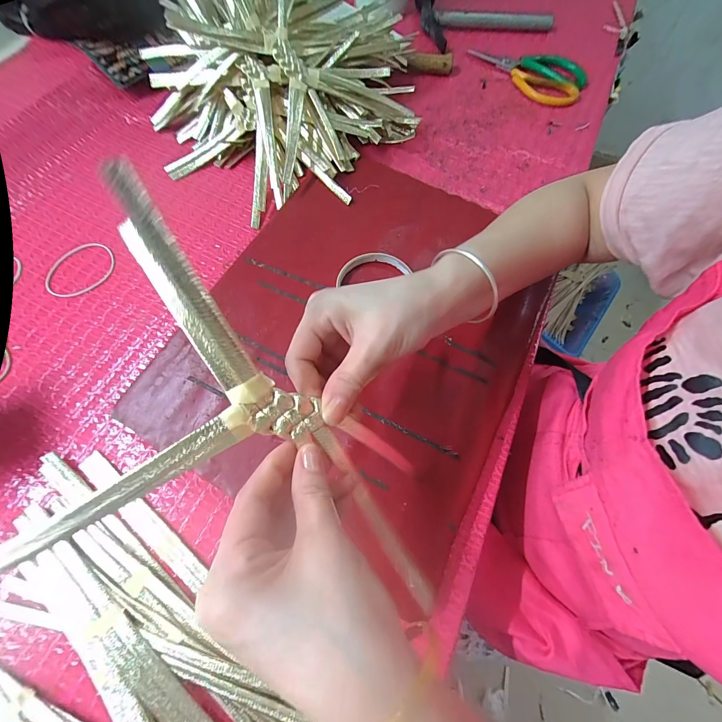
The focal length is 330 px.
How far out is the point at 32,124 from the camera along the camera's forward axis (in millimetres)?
406

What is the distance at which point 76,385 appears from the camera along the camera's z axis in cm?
31.8

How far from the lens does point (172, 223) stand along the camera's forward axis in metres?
0.395

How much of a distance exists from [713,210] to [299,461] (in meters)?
0.277

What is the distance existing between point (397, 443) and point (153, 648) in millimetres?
230

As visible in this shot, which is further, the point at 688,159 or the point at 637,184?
the point at 637,184

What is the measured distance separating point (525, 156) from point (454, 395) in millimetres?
371

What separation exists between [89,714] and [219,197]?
48.4 cm

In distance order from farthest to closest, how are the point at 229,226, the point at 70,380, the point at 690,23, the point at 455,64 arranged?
the point at 690,23 → the point at 455,64 → the point at 229,226 → the point at 70,380

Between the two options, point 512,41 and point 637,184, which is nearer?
point 637,184

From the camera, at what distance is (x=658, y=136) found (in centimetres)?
22.6

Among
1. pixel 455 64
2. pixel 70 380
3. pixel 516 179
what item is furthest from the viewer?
pixel 455 64

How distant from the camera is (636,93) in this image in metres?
1.120

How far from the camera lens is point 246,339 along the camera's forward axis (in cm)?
31.6

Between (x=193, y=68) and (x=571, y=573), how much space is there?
2.257 ft

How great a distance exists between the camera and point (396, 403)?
11.80 inches

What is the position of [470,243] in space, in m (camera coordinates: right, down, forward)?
(0.076, -0.082, 0.230)

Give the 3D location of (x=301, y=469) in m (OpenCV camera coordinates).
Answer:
(-0.029, 0.053, 0.162)

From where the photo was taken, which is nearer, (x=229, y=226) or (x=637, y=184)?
(x=637, y=184)

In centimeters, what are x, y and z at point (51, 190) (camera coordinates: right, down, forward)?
(-37.8, -20.9, 40.5)

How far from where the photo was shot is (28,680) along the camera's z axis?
236 millimetres

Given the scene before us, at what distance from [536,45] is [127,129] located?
0.641m

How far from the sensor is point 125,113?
0.458 meters
